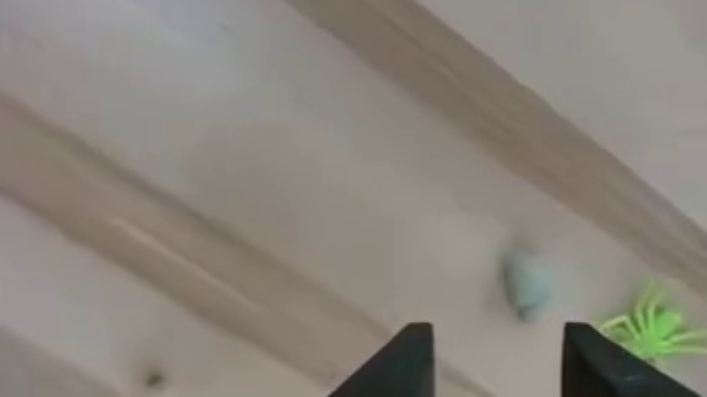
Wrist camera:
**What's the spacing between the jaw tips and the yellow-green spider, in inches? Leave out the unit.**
3.4

